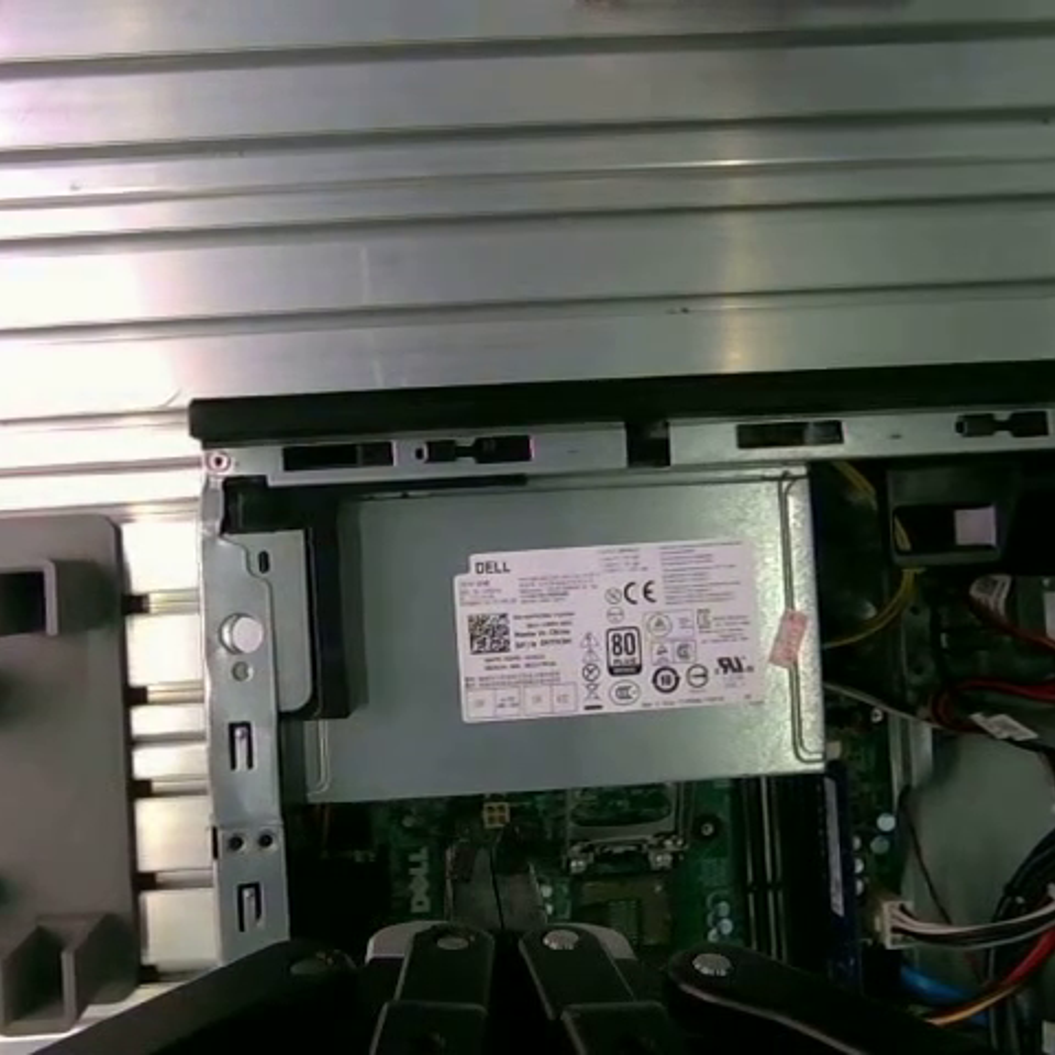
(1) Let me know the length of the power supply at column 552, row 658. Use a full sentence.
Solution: Judging from the image, the power supply at column 552, row 658 is about 12.0cm long.
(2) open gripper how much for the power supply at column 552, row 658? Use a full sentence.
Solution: A grasp on the power supply at column 552, row 658 requires a jaw opening of about 7.8cm.
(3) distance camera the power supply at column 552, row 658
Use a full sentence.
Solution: The distance between the lens and the power supply at column 552, row 658 is 22.2cm.
